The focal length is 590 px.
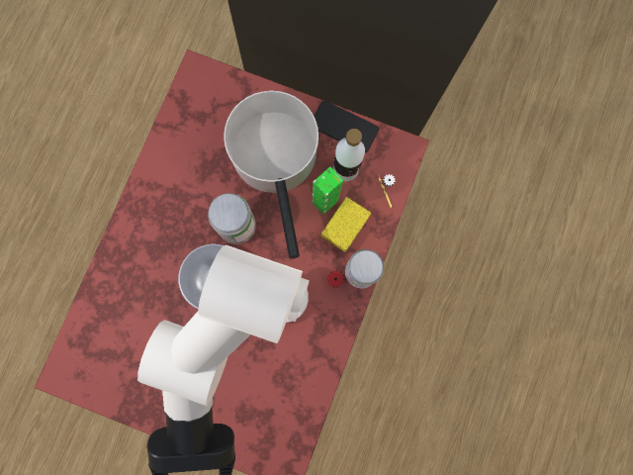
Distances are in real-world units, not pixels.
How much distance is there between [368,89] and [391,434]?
1.165 m

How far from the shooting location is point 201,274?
1312mm

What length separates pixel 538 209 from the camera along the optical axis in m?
2.186

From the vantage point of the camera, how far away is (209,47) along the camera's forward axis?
2261 mm

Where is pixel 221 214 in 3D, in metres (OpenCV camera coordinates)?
(-0.191, -0.046, 1.184)

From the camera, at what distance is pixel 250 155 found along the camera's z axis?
53.45 inches

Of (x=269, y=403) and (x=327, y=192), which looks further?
(x=269, y=403)

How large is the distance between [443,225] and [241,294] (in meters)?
1.643

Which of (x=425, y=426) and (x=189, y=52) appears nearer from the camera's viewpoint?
(x=189, y=52)

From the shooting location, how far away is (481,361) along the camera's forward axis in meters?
2.096

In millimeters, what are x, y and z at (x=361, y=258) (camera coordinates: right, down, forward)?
(93, 44, 1218)

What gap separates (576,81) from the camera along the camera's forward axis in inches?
89.23

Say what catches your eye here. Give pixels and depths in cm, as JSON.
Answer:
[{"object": "jar", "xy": [231, 218], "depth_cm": 118.3}, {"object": "box", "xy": [326, 190], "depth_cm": 115.3}, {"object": "pot", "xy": [273, 147], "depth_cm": 136.1}, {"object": "phone", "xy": [341, 122], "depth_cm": 137.0}]

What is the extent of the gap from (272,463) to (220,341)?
26.81 inches

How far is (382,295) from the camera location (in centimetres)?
212.6

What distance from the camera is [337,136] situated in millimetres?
1364

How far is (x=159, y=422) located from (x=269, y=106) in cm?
73.2
